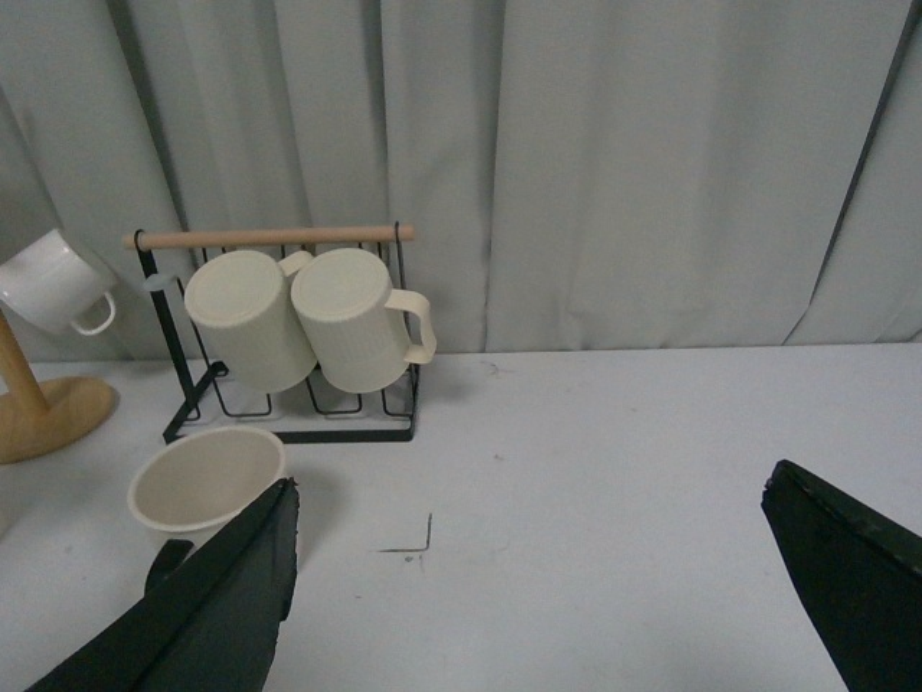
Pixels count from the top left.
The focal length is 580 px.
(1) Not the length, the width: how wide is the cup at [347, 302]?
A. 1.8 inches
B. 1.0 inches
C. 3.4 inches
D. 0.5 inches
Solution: C
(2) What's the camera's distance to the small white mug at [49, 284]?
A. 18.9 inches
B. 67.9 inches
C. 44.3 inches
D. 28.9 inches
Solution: A
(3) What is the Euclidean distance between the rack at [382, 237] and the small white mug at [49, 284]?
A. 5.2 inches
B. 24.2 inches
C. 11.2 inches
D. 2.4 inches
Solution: C
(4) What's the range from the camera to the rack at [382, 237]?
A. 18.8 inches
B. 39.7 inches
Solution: A
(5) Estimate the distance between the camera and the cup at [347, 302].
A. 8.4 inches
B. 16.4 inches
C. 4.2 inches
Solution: B
